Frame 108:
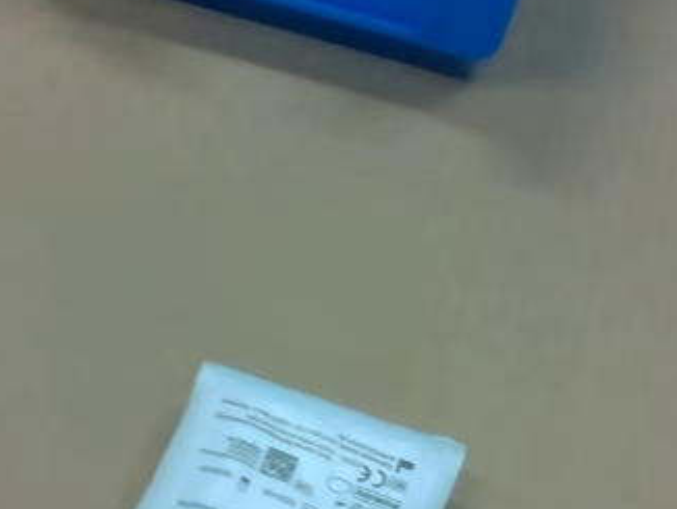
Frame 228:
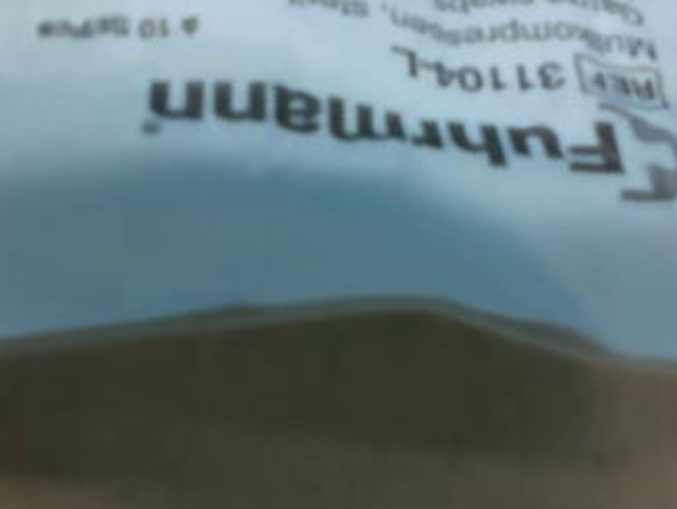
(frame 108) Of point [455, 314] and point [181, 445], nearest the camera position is point [181, 445].
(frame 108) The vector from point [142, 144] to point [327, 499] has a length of 15.1cm.
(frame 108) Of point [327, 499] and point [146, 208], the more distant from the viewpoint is point [146, 208].
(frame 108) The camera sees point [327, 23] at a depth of 44.9cm.
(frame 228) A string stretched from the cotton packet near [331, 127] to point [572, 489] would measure 4.2cm.
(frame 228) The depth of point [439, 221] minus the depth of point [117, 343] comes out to -2.2cm.
